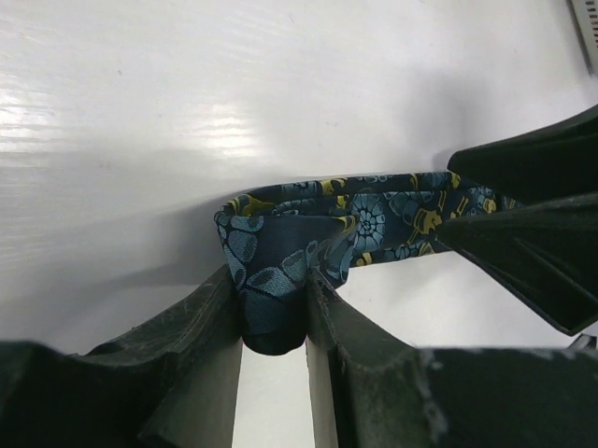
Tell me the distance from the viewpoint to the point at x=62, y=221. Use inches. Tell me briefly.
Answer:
The point at x=62, y=221 lies at roughly 5.2 in from the camera.
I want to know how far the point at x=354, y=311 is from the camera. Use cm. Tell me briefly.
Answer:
In camera coordinates, the point at x=354, y=311 has a depth of 9.8 cm.
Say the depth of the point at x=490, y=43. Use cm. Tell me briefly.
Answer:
From the lens, the point at x=490, y=43 is about 33.6 cm away.
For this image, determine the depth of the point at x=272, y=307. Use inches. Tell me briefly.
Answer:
The estimated depth of the point at x=272, y=307 from the camera is 5.2 in.
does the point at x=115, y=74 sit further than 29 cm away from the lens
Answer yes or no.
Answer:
No
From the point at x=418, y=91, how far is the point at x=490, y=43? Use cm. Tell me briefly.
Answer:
The estimated distance from the point at x=490, y=43 to the point at x=418, y=91 is 11.9 cm.
